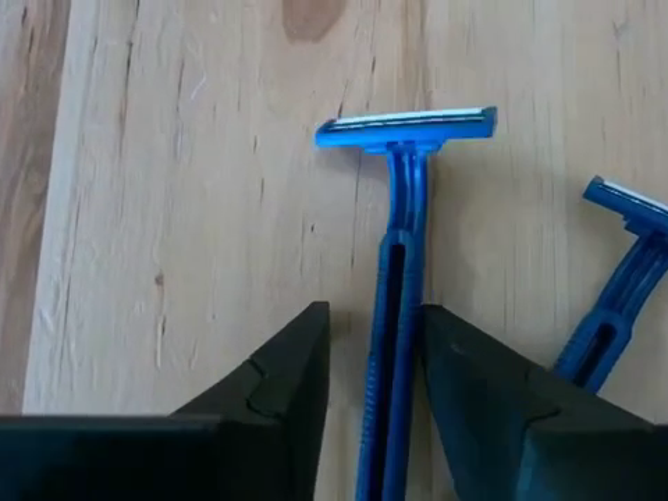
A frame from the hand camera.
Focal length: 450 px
The z-distance from the camera to the blue razor located at (x=400, y=265) is 104 millimetres.
The distance between the lens and point (x=313, y=301) is 111 millimetres.
The camera sees point (x=3, y=102) at a depth of 116 millimetres.
The depth of point (x=291, y=209) is 113 millimetres.
